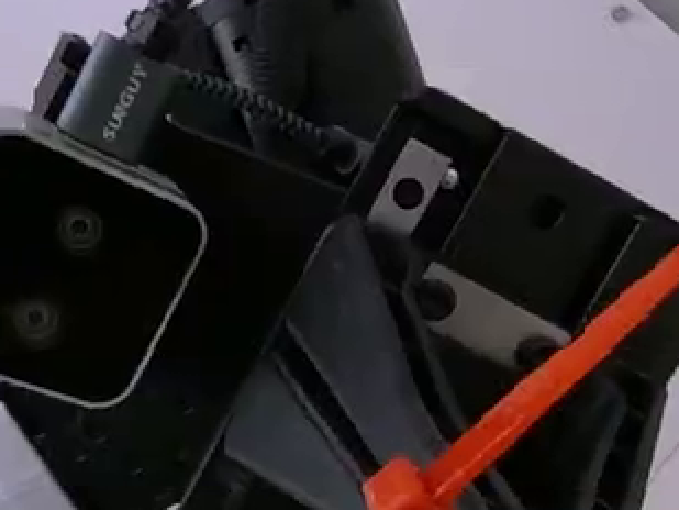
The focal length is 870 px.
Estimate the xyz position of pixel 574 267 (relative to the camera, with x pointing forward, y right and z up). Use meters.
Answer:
(0.162, 0.044, -0.002)

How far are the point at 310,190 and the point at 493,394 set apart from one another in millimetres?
57

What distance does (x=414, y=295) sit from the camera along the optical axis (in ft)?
0.45

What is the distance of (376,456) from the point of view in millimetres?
108

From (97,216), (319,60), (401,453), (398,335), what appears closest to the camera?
(401,453)

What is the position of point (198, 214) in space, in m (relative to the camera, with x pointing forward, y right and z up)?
(0.154, -0.025, 0.007)

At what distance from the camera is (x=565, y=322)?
161 millimetres

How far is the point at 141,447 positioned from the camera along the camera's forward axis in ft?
0.79

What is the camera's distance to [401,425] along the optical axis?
106 millimetres

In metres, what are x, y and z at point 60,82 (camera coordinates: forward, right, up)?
(0.162, -0.052, 0.032)

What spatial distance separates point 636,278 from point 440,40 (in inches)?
25.89

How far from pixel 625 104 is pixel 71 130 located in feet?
2.33

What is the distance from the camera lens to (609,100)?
2.568 ft

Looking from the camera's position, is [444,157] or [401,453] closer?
[401,453]

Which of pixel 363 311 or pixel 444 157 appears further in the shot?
pixel 444 157

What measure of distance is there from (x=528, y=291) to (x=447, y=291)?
0.078 ft

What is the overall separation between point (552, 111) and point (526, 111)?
2.4cm

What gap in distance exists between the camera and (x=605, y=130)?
783 millimetres

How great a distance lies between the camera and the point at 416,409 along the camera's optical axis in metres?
0.11

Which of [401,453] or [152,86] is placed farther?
[152,86]

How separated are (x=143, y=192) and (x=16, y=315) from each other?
3.0 centimetres

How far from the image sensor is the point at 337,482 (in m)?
0.11

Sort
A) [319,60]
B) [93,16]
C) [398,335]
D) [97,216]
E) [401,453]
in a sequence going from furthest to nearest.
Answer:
[93,16]
[319,60]
[97,216]
[398,335]
[401,453]
